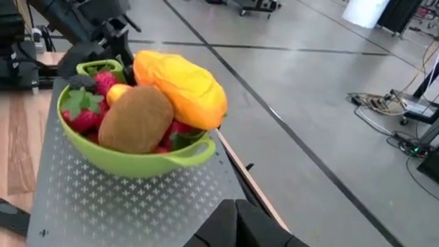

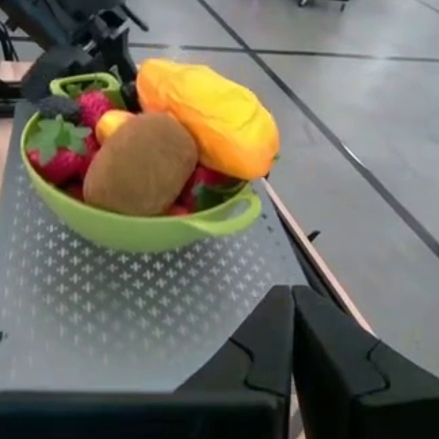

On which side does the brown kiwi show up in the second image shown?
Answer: left
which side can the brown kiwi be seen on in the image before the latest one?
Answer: left
